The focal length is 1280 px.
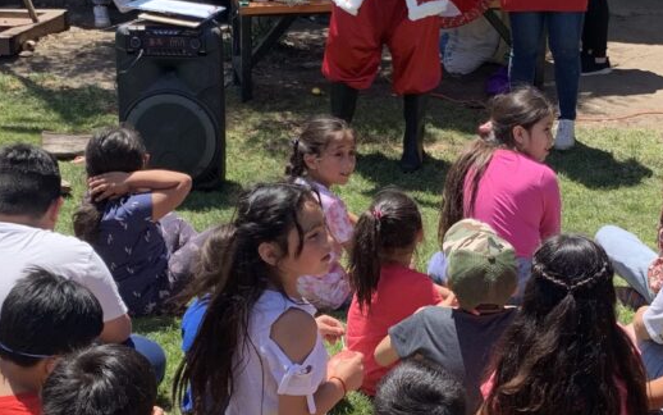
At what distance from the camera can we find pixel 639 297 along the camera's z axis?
15.6ft

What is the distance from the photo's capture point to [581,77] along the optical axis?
8270 mm

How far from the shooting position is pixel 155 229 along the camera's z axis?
15.4ft

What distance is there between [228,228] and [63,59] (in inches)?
195

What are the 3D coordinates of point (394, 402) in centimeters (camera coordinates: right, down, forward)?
(13, 39, 260)

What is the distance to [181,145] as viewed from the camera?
593 cm

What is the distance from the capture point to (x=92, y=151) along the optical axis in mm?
4650

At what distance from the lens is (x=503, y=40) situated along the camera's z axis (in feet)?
26.4

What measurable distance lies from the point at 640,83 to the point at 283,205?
17.4ft

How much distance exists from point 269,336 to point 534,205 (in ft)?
4.86

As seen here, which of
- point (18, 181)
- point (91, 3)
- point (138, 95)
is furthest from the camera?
point (91, 3)

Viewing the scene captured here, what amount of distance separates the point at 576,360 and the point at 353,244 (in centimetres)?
105

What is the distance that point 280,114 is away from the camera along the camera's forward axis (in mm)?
7350

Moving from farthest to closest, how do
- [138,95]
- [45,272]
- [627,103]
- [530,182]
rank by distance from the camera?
[627,103]
[138,95]
[530,182]
[45,272]

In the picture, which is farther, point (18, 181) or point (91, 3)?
point (91, 3)

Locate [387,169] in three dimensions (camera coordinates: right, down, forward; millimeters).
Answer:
(282, -191, 6461)

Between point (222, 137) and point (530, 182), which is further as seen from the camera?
point (222, 137)

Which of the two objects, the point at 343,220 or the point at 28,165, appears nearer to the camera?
the point at 28,165

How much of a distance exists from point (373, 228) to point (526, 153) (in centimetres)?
108

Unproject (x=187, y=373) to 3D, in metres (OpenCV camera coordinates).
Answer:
(-0.38, 0.44, 3.42)

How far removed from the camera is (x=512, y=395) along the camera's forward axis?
10.4 feet

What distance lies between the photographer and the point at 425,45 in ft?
21.1

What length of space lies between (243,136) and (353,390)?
10.9 feet
